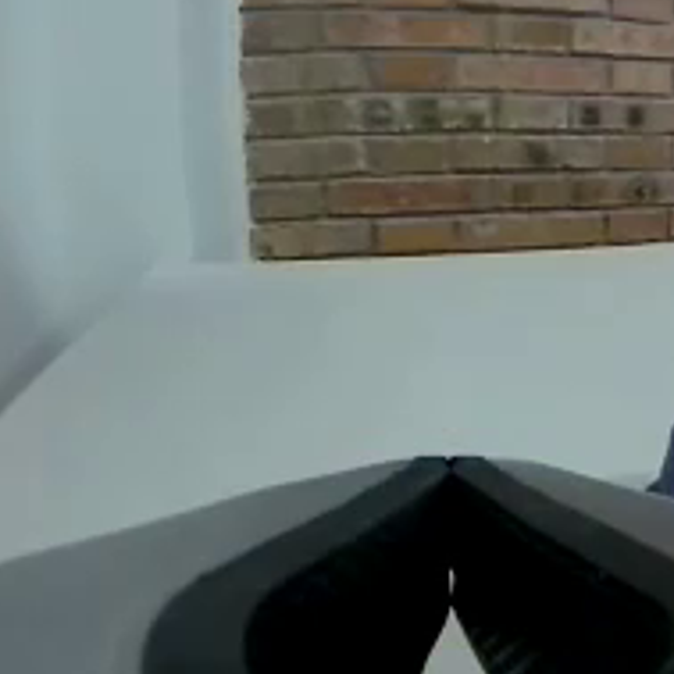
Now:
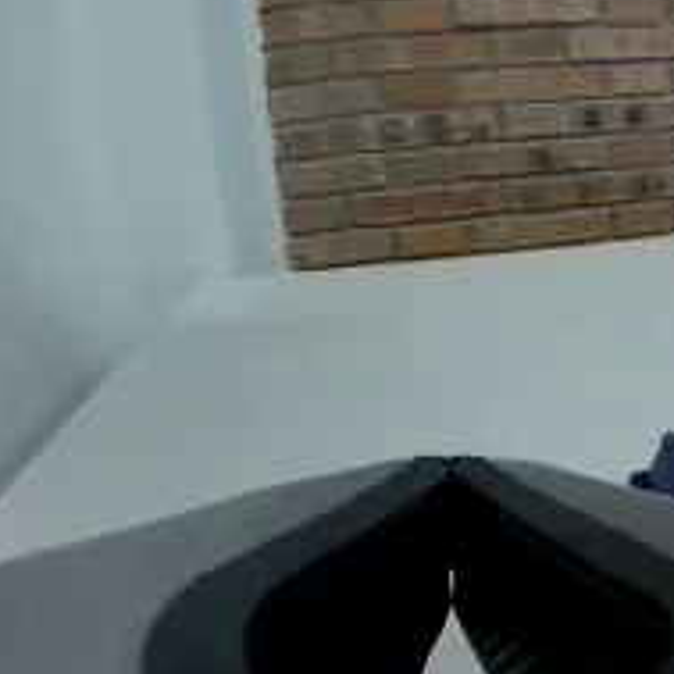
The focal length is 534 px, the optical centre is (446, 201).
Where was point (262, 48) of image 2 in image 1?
[240, 9]
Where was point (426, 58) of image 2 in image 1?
[421, 36]
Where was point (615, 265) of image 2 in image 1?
[629, 270]
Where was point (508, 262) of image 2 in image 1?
[510, 261]
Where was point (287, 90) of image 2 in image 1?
[264, 59]
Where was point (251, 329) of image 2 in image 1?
[217, 326]
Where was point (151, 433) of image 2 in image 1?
[91, 458]
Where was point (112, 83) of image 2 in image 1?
[68, 27]
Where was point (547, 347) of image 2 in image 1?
[581, 360]
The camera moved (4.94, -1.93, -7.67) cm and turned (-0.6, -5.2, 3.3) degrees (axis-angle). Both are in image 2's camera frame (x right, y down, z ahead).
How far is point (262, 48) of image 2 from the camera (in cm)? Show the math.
Match in image 1: (240, 9)
Lens distortion: too large to triangulate
Estimated depth ≈ 78.7 cm
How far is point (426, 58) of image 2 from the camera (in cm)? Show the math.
Match in image 1: (421, 36)
Lens distortion: small
Corrected for the turn = (421, 36) rotated by (0.6, 5.2, -3.3) degrees = (460, 30)
Parallax in x = 460 - 426 = 34 px
Pixels from centre = 460 - 446 = 14 px
Depth = (focal length × move right - pixels from centre × move ahead) / parallax = (534 × 4.94 - 14 × (-7.67)) / 34 = (2637.96 - (-107.38)) / 34 = 2745.34 / 34 = 80.7 cm
